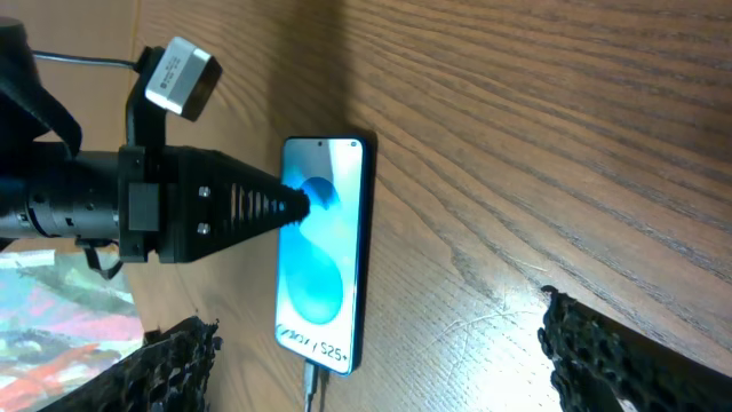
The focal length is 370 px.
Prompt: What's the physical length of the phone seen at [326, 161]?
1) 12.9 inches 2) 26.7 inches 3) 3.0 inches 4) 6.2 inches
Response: 4) 6.2 inches

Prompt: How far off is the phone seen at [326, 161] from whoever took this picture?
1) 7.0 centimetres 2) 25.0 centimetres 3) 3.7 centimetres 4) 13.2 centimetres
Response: 2) 25.0 centimetres

